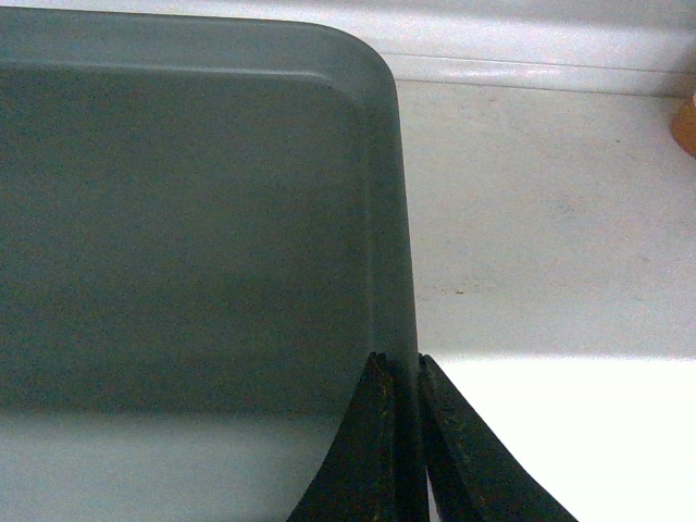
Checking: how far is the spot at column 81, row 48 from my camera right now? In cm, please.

roughly 15.5 cm

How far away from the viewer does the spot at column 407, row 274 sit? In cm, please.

roughly 10.0 cm

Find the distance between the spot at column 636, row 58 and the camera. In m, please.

roughly 0.303 m

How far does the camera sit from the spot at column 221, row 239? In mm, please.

roughly 122 mm

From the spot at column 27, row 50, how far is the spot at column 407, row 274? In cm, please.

roughly 16.0 cm

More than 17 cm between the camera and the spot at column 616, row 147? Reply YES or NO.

YES

